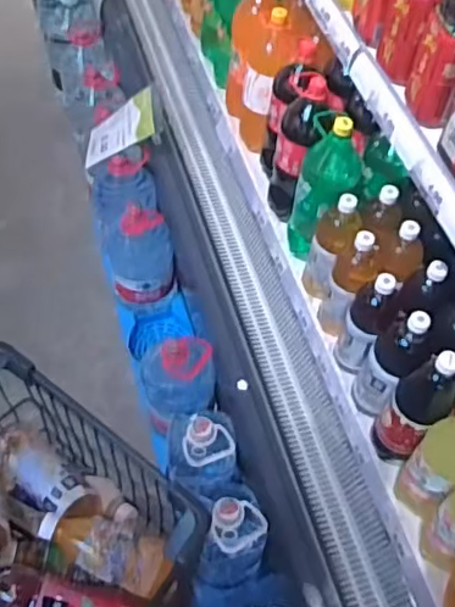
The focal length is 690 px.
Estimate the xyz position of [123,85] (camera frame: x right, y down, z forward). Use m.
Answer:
(-0.279, -0.586, 1.858)

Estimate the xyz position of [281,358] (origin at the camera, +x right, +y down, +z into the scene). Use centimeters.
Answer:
(10.6, 10.9, 134.8)

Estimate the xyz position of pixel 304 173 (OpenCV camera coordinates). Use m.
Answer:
(0.137, -0.232, 1.225)

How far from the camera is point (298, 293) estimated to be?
4.383 ft

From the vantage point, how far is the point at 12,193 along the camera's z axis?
6.250 ft

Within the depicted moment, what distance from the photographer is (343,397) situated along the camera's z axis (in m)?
1.211

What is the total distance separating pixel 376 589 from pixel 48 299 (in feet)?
3.540

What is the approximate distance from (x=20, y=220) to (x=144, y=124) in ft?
1.716

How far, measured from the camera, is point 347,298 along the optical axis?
1.198 m

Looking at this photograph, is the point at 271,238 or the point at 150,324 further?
the point at 150,324

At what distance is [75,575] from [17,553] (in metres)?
0.079

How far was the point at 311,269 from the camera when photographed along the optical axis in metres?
1.304

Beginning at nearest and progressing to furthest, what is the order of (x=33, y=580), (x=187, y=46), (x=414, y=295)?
(x=33, y=580), (x=414, y=295), (x=187, y=46)

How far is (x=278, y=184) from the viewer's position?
1.396m

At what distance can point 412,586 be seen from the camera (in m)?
1.061

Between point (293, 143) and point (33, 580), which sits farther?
point (293, 143)

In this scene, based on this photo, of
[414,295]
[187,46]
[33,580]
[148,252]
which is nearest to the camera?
[33,580]

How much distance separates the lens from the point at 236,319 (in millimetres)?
1469

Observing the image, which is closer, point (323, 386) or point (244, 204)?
point (323, 386)

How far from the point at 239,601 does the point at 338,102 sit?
3.233 feet

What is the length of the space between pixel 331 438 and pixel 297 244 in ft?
1.285

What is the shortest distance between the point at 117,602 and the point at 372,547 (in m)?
0.490

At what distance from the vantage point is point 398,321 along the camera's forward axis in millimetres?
1066
